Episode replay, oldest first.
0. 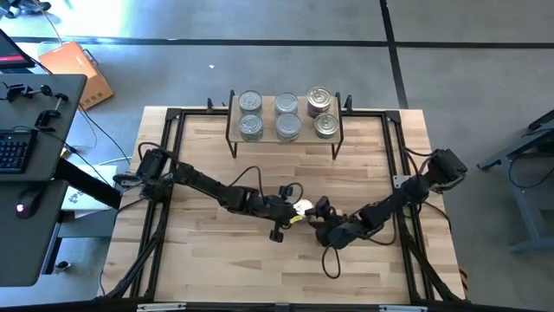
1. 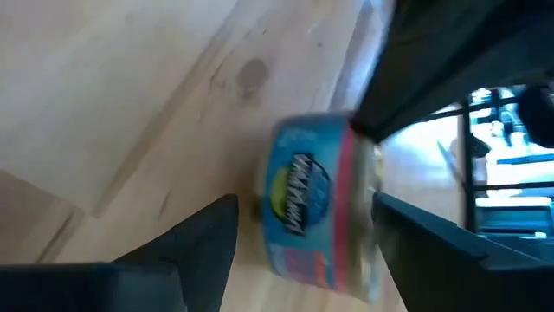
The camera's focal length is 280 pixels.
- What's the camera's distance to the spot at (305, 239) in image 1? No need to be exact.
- Judging by eye, the spot at (305, 239) in image 1 is 0.10 m from the camera.
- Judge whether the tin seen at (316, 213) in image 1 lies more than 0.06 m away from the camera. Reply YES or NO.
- YES
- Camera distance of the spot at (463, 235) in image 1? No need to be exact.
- Seen from the camera, the spot at (463, 235) in image 1 lies at a depth of 0.07 m.
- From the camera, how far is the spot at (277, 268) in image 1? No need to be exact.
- Along the camera's viewing axis, the spot at (277, 268) in image 1 is 0.12 m out.
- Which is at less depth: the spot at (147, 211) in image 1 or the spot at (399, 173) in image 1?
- In the comparison between the spot at (147, 211) in image 1 and the spot at (399, 173) in image 1, the closer to the camera is the spot at (147, 211) in image 1.
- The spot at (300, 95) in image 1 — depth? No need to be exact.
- The spot at (300, 95) in image 1 appears at a camera distance of 0.19 m.
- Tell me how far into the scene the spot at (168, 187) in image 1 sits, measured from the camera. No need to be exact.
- The depth of the spot at (168, 187) in image 1 is 0.12 m.
